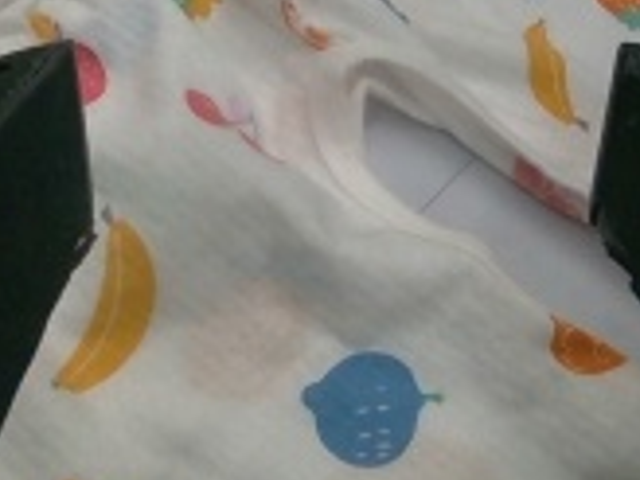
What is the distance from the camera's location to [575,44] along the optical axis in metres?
0.291

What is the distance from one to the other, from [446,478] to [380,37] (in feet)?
0.444

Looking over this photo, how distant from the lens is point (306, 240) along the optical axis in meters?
0.225

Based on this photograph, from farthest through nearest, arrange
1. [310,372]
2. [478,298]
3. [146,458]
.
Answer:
[478,298], [310,372], [146,458]

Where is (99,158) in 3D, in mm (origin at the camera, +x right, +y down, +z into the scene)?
(-58, -22, 220)

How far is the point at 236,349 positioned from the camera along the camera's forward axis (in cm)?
20.5

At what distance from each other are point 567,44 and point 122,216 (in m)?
0.166

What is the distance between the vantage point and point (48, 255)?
0.331ft

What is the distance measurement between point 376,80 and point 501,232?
0.060 m

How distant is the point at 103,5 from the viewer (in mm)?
244

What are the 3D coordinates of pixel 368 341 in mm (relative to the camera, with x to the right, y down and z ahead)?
(12, 25, 216)

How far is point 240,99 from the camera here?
242 millimetres

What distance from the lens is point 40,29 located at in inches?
9.18

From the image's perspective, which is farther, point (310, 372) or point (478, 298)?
point (478, 298)

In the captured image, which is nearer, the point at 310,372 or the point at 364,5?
the point at 310,372

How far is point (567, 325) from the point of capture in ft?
0.765

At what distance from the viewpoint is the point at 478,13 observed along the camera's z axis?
0.285 m

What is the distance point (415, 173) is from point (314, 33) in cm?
5.6

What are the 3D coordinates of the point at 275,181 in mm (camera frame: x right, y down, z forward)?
(-13, -16, 231)

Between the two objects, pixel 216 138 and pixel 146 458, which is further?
pixel 216 138

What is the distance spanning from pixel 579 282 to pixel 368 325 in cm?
6.7

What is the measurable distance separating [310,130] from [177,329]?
7.4 centimetres

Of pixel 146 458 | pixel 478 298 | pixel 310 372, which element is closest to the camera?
pixel 146 458
